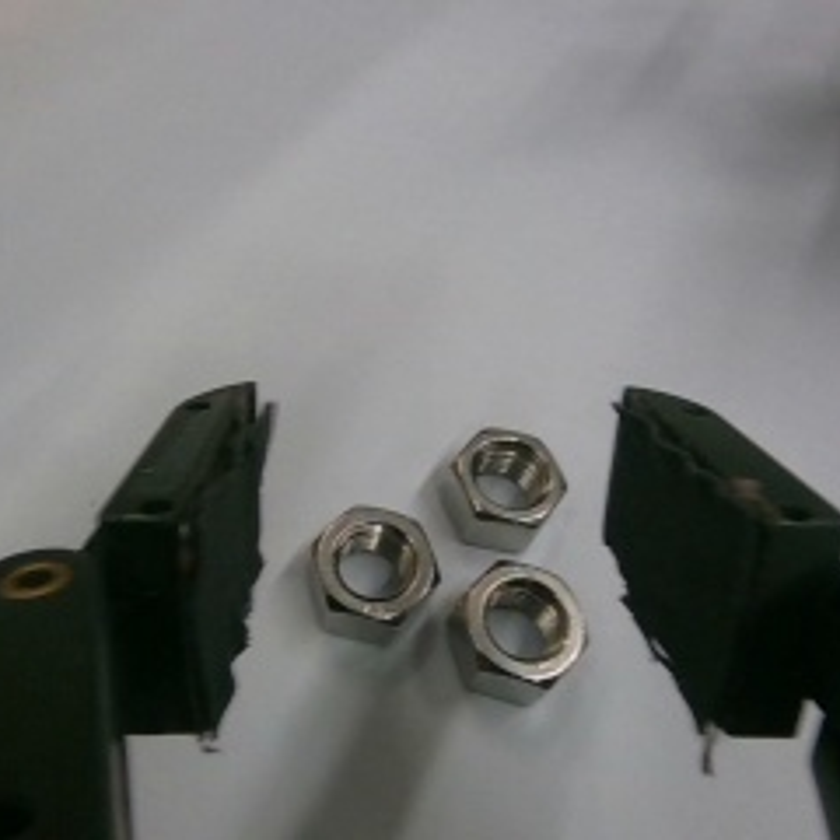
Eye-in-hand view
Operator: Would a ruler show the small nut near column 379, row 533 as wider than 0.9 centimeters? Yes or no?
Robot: yes
